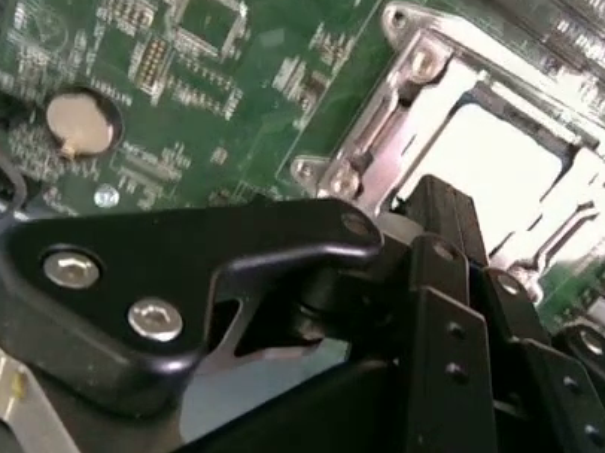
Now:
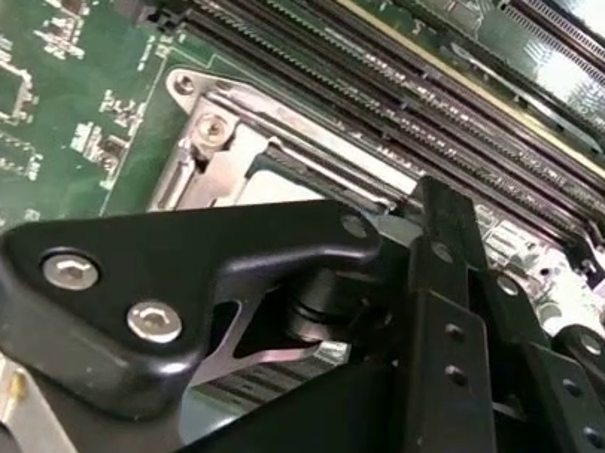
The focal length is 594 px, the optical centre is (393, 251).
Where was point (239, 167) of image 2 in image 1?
[445, 103]
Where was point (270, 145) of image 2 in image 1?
[477, 82]
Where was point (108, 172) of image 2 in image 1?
[303, 111]
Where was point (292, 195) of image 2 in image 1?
[492, 133]
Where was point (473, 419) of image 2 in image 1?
on the gripper
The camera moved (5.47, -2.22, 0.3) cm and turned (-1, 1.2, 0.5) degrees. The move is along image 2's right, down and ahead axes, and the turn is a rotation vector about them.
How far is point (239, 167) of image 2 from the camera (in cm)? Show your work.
Match in image 1: (445, 103)
Lens distortion: small
With the camera's turn undone = (445, 103) rotated by (1, -1.2, -0.5) degrees = (431, 92)
Shift in x = 431 - 239 = 192 px
Pixels from centre = 431 - 393 = 38 px
Depth = (focal length * move right - pixels from centre * move ahead) / shift = (594 * 5.47 - 38 * 0.3) / 192 = (3249.18 - 11.4) / 192 = 3237.78 / 192 = 16.9 cm
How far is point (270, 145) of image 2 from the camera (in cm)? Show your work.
Match in image 1: (477, 82)
Lens distortion: small
With the camera's turn undone = (477, 82) rotated by (1, -1.2, -0.5) degrees = (463, 71)
Shift in x = 463 - 270 = 193 px
Pixels from centre = 463 - 393 = 70 px
Depth = (focal length * move right - pixels from centre * move ahead) / shift = (594 * 5.47 - 70 * 0.3) / 193 = (3249.18 - 21) / 193 = 3228.18 / 193 = 16.7 cm
